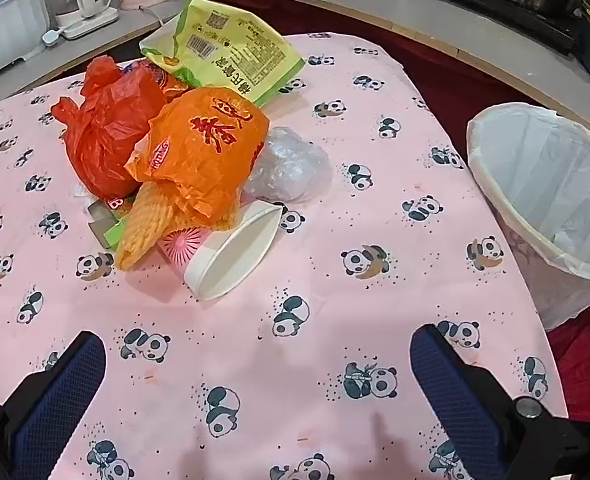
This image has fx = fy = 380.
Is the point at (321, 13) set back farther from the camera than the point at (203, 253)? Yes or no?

yes

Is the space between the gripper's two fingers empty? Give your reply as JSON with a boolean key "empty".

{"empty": true}

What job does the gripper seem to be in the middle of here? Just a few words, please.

Clearing trash off a table

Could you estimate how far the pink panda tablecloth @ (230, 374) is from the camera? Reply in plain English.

Somewhere near 23.5 cm.

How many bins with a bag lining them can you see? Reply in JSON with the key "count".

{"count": 1}

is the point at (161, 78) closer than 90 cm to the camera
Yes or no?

yes

